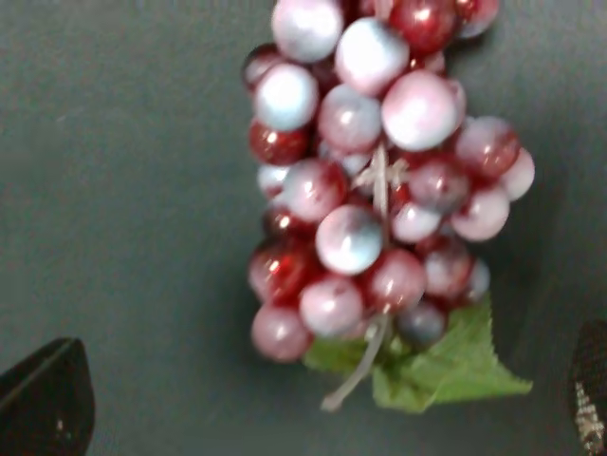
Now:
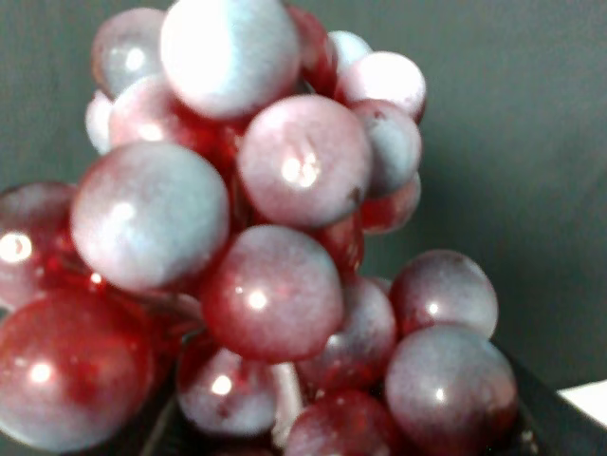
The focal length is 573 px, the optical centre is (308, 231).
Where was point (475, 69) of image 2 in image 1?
out of view
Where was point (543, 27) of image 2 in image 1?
out of view
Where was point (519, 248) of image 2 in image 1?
out of view
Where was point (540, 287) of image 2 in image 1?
out of view
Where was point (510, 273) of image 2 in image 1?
out of view
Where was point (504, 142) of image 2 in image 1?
out of view
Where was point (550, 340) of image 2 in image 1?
out of view
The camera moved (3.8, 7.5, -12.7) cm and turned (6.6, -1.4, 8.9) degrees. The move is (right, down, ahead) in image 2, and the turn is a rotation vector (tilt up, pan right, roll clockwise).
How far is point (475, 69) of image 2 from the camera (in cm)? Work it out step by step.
Match in image 1: out of view, so can't triangulate
Depth: about 34.4 cm
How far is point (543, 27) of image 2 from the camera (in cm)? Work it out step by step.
Match in image 1: out of view, so can't triangulate
Depth: about 34.4 cm
